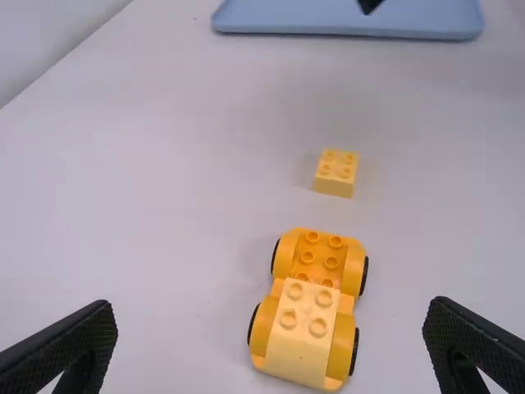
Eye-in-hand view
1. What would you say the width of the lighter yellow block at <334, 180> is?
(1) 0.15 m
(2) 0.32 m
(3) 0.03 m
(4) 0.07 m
3
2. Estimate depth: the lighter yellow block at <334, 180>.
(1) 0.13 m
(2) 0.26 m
2
